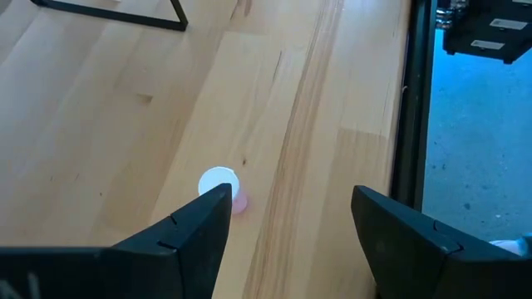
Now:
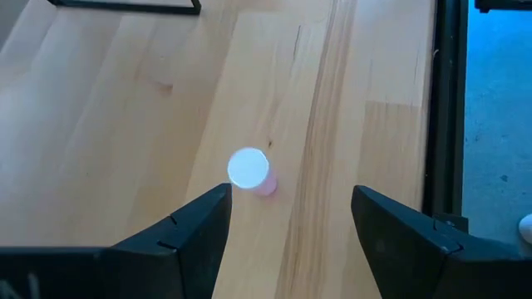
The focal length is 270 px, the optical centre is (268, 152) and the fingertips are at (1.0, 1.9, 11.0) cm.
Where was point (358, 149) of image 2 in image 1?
[329, 172]
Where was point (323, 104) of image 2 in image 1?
[298, 128]
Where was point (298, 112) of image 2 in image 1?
[274, 134]
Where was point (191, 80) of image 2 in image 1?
[171, 94]
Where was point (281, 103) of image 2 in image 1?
[257, 124]
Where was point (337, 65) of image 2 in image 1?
[314, 91]
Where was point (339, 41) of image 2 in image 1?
[317, 70]
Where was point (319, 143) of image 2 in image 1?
[292, 165]
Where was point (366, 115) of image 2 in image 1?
[338, 140]
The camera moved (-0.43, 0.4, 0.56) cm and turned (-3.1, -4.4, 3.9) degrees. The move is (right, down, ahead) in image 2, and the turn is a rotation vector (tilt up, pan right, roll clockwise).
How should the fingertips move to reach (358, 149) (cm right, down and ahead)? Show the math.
Match in image 1: (329, 172)
Lens distortion: small
Corrected for the turn = (329, 172) rotated by (3.1, 4.4, -3.9) degrees = (352, 153)
Shift in x = 352 - 358 = -6 px, too small to triangulate
Estimated depth ≈ 22.5 cm
Right of the camera = (x - centre x) * depth / focal length = (358 - 268) * 22.5 / 270 = 7.5 cm
Down from the camera = (y - centre y) * depth / focal length = (149 - 152) * 22.5 / 270 = -0.2 cm
Offset = (right, down, depth) - fingertips = (7.5, -0.2, 22.5) - (1.0, 1.9, 11.0) = (6.5, -2.1, 11.5) cm
Between the fingers? no
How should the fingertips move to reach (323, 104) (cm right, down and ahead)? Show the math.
Match in image 1: (298, 128)
Lens distortion: small
Corrected for the turn = (298, 128) rotated by (3.1, 4.4, -3.9) degrees = (317, 110)
Shift in x = 317 - 323 = -6 px, too small to triangulate
Estimated depth ≈ 24.1 cm
Right of the camera = (x - centre x) * depth / focal length = (323 - 268) * 24.1 / 270 = 4.9 cm
Down from the camera = (y - centre y) * depth / focal length = (104 - 152) * 24.1 / 270 = -4.3 cm
Offset = (right, down, depth) - fingertips = (4.9, -4.3, 24.1) - (1.0, 1.9, 11.0) = (3.9, -6.2, 13.1) cm
Between the fingers? no
